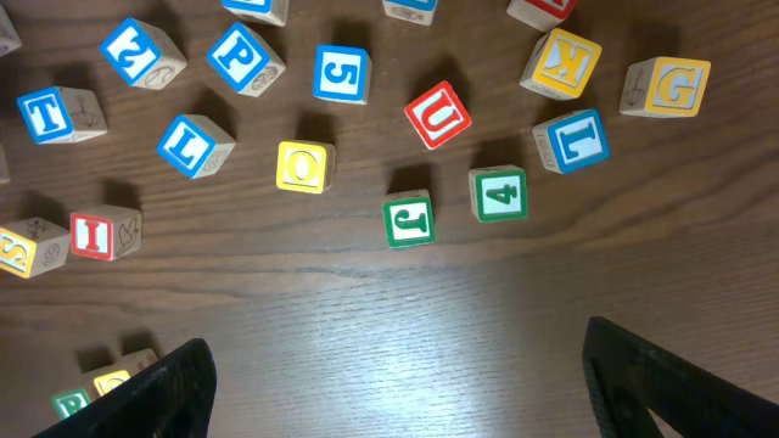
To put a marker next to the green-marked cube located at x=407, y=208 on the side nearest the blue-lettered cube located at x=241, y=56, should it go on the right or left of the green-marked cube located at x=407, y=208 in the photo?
left

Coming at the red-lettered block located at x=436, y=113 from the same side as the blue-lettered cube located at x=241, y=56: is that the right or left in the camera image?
left

